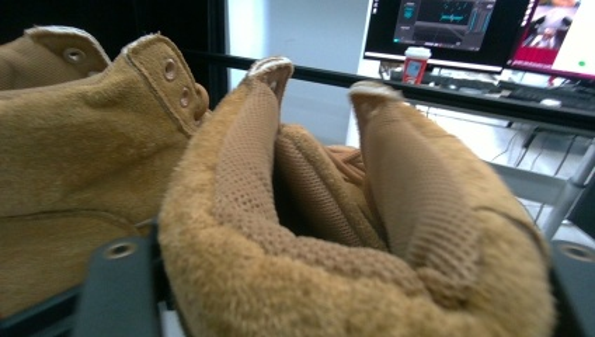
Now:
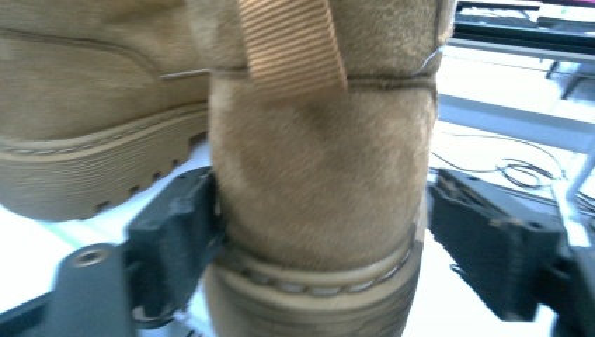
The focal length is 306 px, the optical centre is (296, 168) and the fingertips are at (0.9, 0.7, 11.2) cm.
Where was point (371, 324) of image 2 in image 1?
out of view
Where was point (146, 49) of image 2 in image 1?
[119, 205]
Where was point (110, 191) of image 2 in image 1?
out of view
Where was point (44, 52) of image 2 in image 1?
out of view
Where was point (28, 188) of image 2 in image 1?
out of view
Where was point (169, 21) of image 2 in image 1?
[149, 167]
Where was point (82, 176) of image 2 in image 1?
out of view
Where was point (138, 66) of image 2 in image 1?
[106, 224]
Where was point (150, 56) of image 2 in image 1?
[123, 211]
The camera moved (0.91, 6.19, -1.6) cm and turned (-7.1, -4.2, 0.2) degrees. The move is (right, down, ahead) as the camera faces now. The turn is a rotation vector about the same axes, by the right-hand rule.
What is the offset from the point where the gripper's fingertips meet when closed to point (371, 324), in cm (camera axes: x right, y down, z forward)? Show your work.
In image 1: out of view, so can't triangulate
Estimated depth ≈ 8.4 cm
Right of the camera = (x - centre x) · depth / focal length = (371 - 296) · 8.4 / 306 = 2.1 cm
Down from the camera = (y - centre y) · depth / focal length = (324 - 168) · 8.4 / 306 = 4.3 cm
Offset = (right, down, depth) - fingertips = (2.1, 4.3, 8.4) - (0.9, 0.7, 11.2) = (1.2, 3.6, -2.8) cm
Would closing now pinch that exact spot? no
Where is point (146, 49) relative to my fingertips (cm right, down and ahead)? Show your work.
In image 1: (119, 205)
Lens distortion: small
With the camera's turn undone = (119, 205) rotated by (7.1, 4.2, -0.2) degrees = (149, 167)
Parallax in y = 167 - 49 = 118 px
Pixels from centre = 167 - 168 = -1 px
Depth = (focal length · move down - pixels from centre · move ahead) / parallax = (306 · 6.19 - (-1) · (-1.6)) / 118 = (1894.14 - 1.6) / 118 = 1892.54 / 118 = 16.0 cm
Right of the camera = (x - centre x) · depth / focal length = (146 - 296) · 16.0 / 306 = -7.8 cm
Down from the camera = (y - centre y) · depth / focal length = (49 - 168) · 16.0 / 306 = -6.2 cm
Offset = (right, down, depth) - fingertips = (-7.8, -6.2, 16.0) - (0.9, 0.7, 11.2) = (-8.7, -6.9, 4.8) cm
Would closing now pinch that exact spot? no
